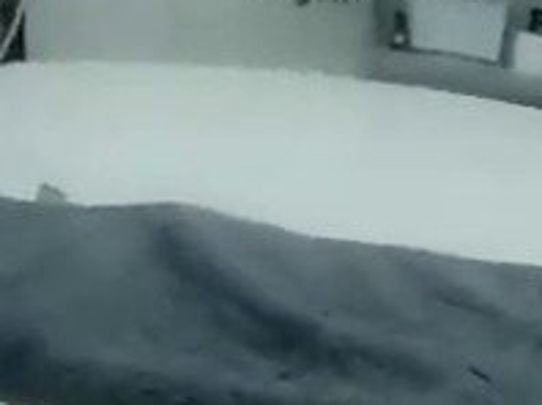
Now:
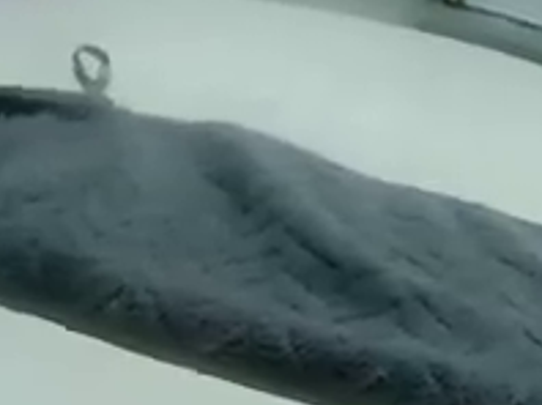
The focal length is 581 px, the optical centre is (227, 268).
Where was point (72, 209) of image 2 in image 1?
[24, 295]
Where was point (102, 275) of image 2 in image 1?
[54, 357]
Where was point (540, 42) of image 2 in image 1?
[487, 74]
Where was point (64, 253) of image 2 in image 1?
[18, 338]
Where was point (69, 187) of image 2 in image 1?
[21, 274]
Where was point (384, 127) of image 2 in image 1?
[328, 183]
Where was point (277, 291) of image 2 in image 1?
[221, 358]
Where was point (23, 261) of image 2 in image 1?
out of view
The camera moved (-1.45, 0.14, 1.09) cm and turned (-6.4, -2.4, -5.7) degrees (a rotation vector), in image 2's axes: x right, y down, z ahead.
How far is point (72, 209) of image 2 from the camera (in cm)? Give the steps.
Same point in image 1: (24, 295)
Lens distortion: too large to triangulate
Depth ≈ 26.1 cm
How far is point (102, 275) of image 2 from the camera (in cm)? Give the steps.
Same point in image 1: (54, 357)
Lens distortion: too large to triangulate
Depth ≈ 21.9 cm
